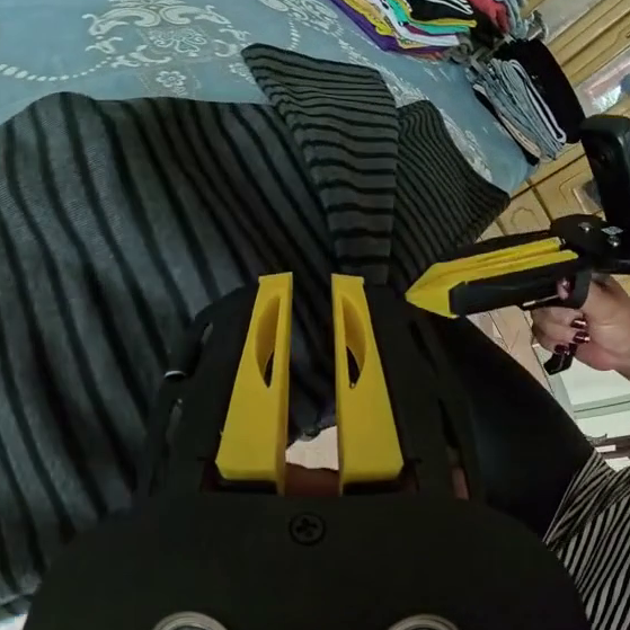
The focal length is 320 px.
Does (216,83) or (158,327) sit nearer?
(158,327)

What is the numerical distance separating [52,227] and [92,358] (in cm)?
12.3

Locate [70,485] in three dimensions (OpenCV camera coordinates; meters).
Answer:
(-0.182, 0.132, 0.176)

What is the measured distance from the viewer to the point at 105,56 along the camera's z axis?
1.026ft

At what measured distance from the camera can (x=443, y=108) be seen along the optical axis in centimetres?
76.4

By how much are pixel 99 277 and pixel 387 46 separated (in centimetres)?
99.8

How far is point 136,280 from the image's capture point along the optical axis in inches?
9.50

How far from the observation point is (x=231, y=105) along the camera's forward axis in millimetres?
338

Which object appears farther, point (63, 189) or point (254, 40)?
point (254, 40)

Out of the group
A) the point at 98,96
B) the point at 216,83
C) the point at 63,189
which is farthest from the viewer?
the point at 216,83

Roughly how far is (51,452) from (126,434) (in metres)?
0.07

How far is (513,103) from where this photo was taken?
928mm

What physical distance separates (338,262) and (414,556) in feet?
0.99

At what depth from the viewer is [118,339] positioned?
9.01 inches

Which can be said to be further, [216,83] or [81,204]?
[216,83]

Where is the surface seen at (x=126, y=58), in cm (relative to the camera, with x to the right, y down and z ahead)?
(-29.1, -39.0, 33.1)

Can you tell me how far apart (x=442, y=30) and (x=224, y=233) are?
1.11 m

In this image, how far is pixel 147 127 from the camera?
0.802 feet

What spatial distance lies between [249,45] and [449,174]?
467 mm

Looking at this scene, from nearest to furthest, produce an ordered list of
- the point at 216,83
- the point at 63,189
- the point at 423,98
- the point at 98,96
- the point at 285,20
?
1. the point at 63,189
2. the point at 98,96
3. the point at 216,83
4. the point at 285,20
5. the point at 423,98

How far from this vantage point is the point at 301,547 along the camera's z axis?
4.7 centimetres

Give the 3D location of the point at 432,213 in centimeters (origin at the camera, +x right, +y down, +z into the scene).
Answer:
(19.8, -16.8, 49.2)

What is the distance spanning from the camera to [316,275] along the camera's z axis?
1.034ft
